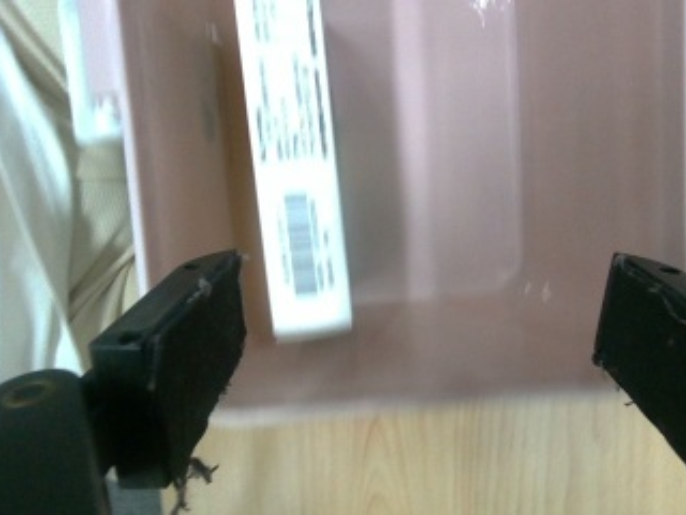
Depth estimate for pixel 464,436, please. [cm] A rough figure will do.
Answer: 27 cm
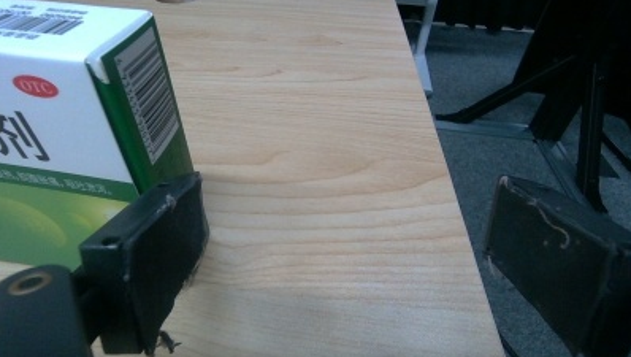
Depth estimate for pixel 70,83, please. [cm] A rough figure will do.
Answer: 7 cm
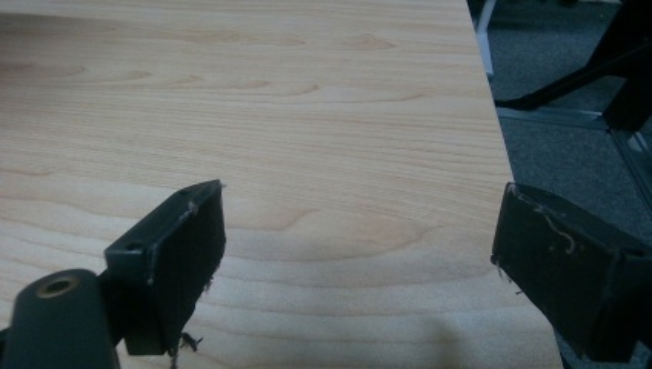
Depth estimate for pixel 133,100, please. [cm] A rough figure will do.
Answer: 21 cm
